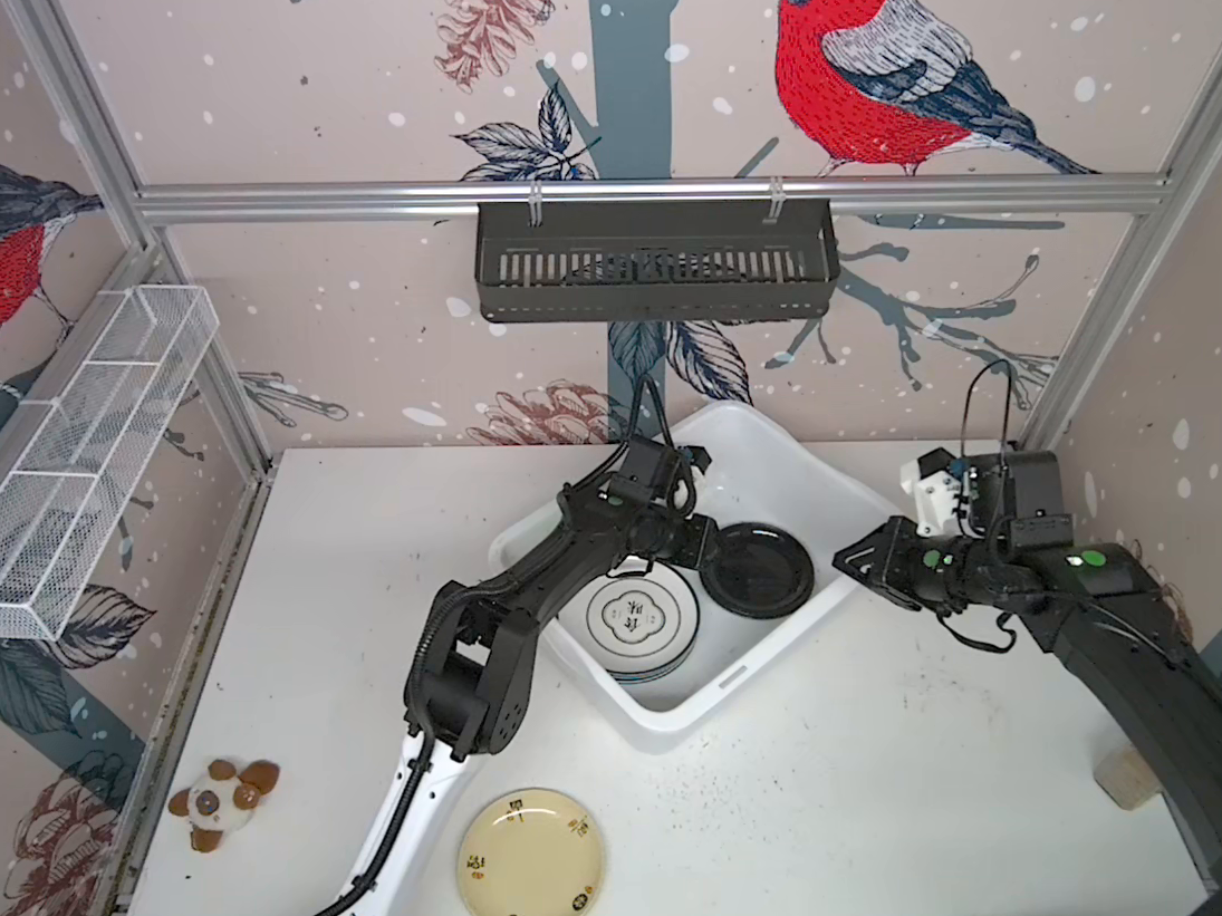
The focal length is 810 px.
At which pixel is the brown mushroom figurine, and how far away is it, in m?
(217, 799), 0.863 m
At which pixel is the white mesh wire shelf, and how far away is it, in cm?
(77, 443), 81.7 cm
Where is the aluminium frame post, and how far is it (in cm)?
(161, 273), 98.3 cm
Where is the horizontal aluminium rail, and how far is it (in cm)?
(644, 199), 92.3 cm
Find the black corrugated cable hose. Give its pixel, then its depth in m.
(349, 889), 0.665 m
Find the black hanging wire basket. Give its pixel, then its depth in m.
(539, 262), 0.956 m
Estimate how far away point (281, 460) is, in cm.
124.7
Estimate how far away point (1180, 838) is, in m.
0.50
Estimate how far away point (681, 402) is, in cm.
120.4
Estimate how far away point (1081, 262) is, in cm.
103.2
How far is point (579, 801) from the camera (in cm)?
89.0
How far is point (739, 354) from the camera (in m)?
1.16
